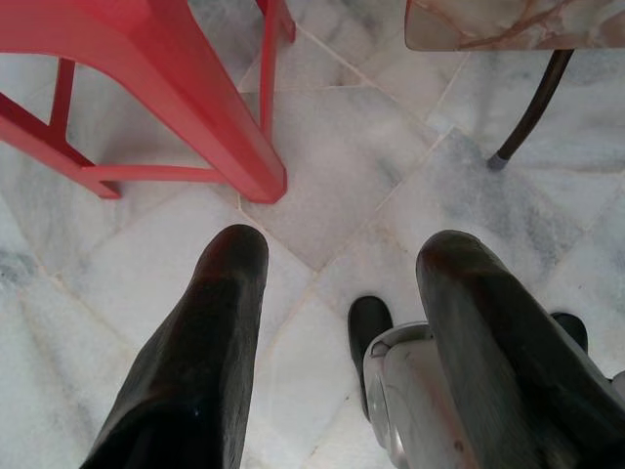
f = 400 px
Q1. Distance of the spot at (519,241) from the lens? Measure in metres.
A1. Around 0.632 metres.

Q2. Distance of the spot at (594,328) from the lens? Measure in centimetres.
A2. That's 60.9 centimetres.

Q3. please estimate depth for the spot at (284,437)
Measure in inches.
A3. I'd estimate 24.4 inches.

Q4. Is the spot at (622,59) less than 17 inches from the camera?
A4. no

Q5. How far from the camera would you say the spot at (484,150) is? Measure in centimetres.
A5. About 65.1 centimetres.

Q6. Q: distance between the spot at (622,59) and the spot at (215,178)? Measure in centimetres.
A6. That's roughly 69.5 centimetres.

